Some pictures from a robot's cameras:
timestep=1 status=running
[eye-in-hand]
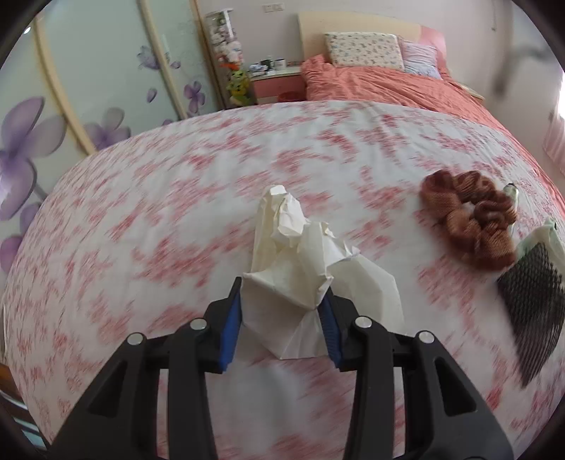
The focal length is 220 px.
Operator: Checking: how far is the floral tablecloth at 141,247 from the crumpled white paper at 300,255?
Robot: 15.1 cm
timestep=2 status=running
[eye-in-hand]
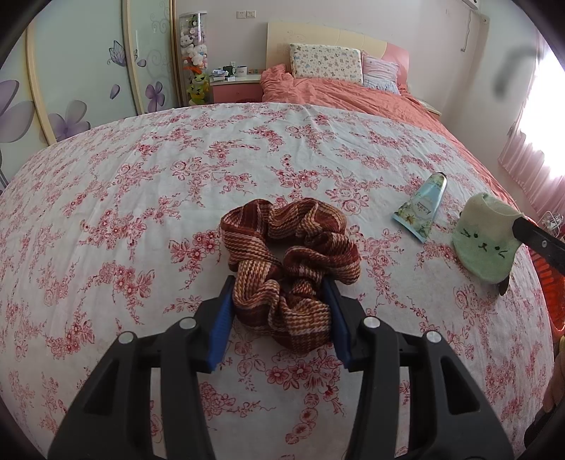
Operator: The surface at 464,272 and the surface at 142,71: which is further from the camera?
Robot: the surface at 142,71
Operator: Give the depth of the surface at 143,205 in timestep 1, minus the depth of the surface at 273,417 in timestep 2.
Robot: 12.1 cm
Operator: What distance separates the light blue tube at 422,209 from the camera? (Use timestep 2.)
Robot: 16.9 cm
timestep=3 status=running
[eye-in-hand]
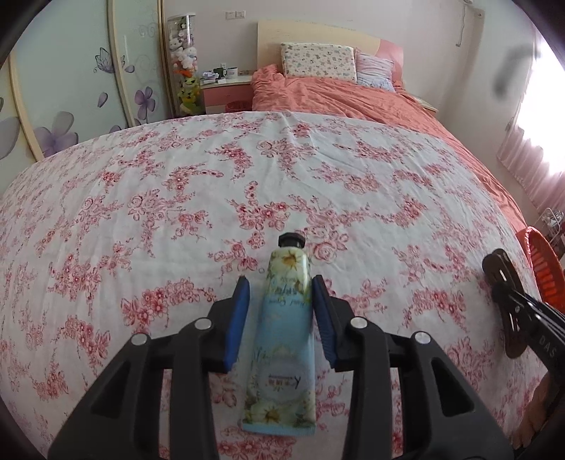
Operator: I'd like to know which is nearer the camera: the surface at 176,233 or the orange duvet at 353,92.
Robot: the surface at 176,233
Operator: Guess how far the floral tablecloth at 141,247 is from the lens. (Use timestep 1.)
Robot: 16.6 cm
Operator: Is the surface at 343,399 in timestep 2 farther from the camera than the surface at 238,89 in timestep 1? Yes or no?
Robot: no
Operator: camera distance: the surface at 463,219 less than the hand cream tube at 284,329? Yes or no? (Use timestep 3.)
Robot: no
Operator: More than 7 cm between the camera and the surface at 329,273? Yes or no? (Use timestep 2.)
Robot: yes
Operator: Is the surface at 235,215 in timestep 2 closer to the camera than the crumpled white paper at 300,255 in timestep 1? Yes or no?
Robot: no
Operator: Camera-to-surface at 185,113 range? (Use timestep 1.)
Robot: 125.3 cm
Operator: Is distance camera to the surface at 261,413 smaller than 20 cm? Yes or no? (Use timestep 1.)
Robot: yes
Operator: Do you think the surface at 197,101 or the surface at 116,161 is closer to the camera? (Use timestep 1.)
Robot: the surface at 116,161
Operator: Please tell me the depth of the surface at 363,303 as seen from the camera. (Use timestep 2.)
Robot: 12.4 cm
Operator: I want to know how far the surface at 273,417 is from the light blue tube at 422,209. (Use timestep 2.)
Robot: 19.7 cm
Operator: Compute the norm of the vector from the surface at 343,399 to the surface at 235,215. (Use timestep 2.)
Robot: 12.5 cm
